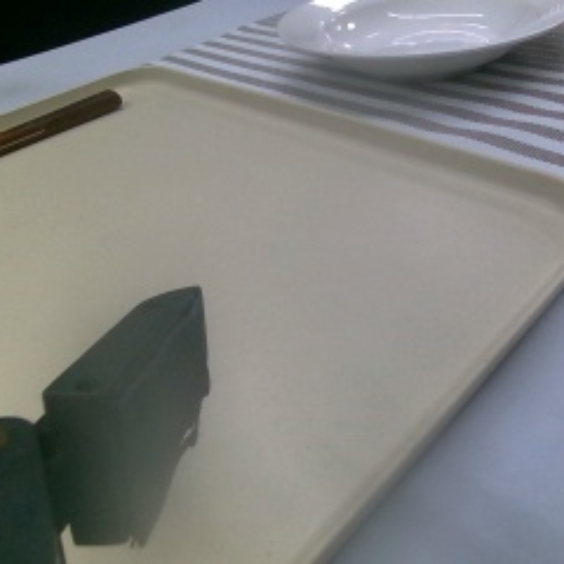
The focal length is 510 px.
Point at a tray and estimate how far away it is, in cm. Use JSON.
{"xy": [379, 250], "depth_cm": 20.6}
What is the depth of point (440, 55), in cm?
28.6
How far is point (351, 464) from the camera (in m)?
0.135
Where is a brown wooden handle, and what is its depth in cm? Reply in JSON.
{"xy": [95, 106], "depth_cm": 35.3}
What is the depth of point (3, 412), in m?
0.164
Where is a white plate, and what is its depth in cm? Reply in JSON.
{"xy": [478, 31], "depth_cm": 38.4}
